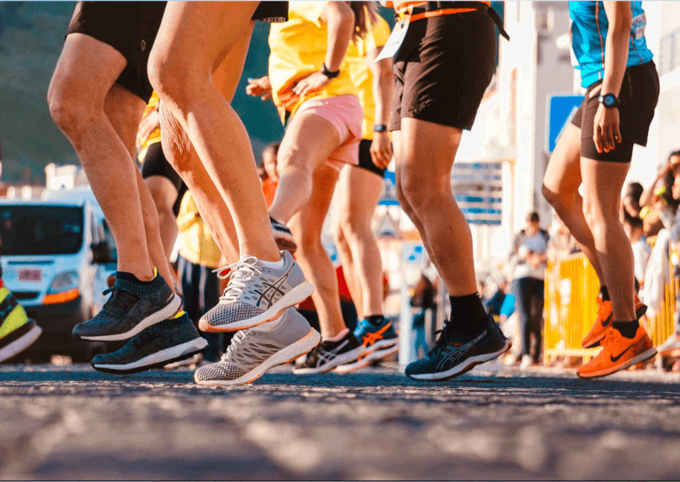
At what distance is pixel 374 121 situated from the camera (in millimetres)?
4918

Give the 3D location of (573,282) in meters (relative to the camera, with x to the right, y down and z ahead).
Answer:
(2.35, 0.42, 9.04)

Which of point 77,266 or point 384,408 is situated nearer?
point 384,408

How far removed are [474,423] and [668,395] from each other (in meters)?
1.18

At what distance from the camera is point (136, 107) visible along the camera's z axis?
3.52 meters

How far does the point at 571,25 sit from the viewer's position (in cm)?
405

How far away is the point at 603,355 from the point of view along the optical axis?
12.1 ft

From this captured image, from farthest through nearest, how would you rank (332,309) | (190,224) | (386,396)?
(190,224) > (332,309) > (386,396)

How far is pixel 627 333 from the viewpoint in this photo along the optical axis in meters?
3.72

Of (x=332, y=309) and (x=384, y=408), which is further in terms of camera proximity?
(x=332, y=309)

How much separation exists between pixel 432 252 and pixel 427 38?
0.82 meters

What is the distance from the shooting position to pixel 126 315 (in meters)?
3.00

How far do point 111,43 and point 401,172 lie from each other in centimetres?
117

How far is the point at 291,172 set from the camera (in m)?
4.02

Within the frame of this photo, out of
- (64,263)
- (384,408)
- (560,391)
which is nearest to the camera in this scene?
(384,408)

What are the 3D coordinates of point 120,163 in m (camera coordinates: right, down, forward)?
(-0.77, -0.27, 3.16)

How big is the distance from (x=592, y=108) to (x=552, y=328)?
6273mm

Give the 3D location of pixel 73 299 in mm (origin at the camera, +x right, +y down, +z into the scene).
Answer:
(-2786, 612, 9406)

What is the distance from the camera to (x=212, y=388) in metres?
2.14

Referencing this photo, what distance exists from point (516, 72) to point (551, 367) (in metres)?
27.1

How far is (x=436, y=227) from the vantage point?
3.38 meters

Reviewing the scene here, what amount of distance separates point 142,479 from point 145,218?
108 inches

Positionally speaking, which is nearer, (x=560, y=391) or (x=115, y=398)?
(x=115, y=398)
